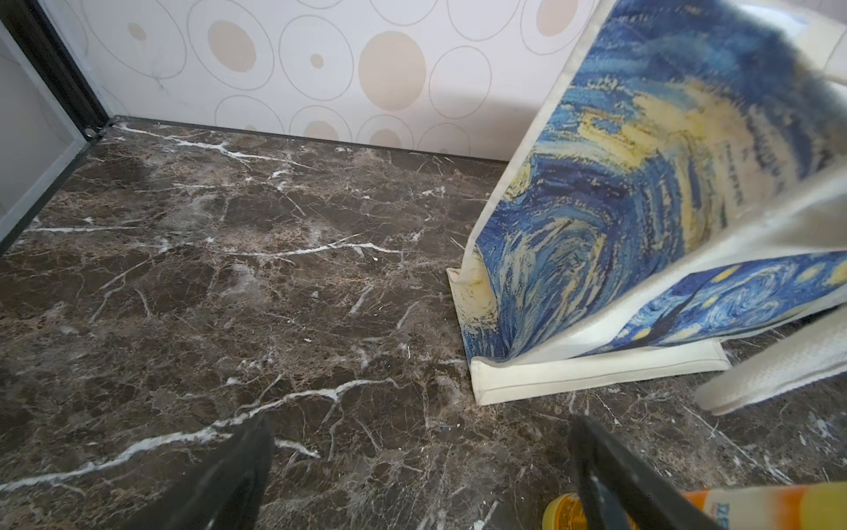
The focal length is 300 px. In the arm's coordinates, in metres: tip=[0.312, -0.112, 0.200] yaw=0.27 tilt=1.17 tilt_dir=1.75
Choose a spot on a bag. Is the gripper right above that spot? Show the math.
Bag: pixel (596, 206)
Going straight down, the gripper lands at: (371, 487)
Error right in the picture: about 0.111 m
Error up in the picture: about 0.122 m
Picture right, in the arm's axes = (cos(yaw), sin(yaw)) = (cos(0.27), sin(0.27)) = (0.964, 0.267)
Picture up, in the arm's axes = (-sin(yaw), cos(yaw)) = (-0.267, 0.964)
Move = error right * picture right + error up * picture up = 0.111 * (0.964, 0.267) + 0.122 * (-0.267, 0.964) = (0.074, 0.147) m
Goal = tip + move = (0.312, -0.112) + (0.074, 0.147) = (0.386, 0.035) m
Length of the move = sqrt(0.074^2 + 0.147^2) = 0.165 m
Lined up (within 0.02 m)? 0.165 >= 0.02, so no
